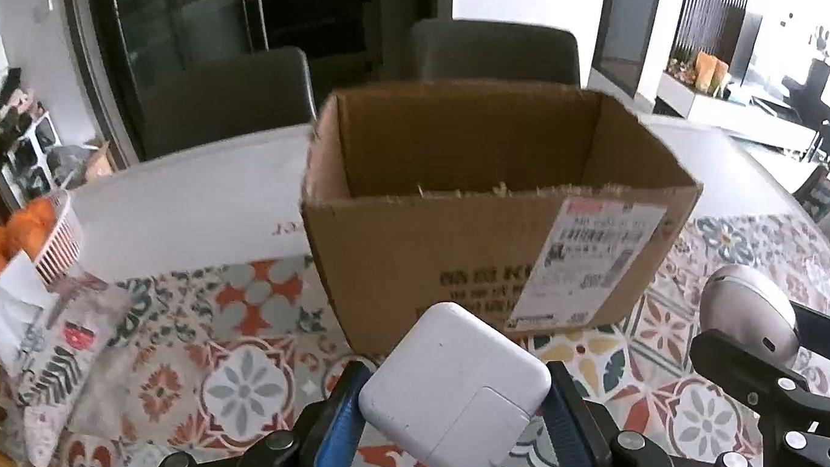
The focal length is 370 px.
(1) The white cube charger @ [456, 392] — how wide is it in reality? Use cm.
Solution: roughly 4.2 cm
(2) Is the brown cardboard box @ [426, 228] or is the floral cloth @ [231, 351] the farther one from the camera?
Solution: That would be the floral cloth.
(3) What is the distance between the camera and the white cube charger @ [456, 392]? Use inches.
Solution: Estimated at 3.8 in.
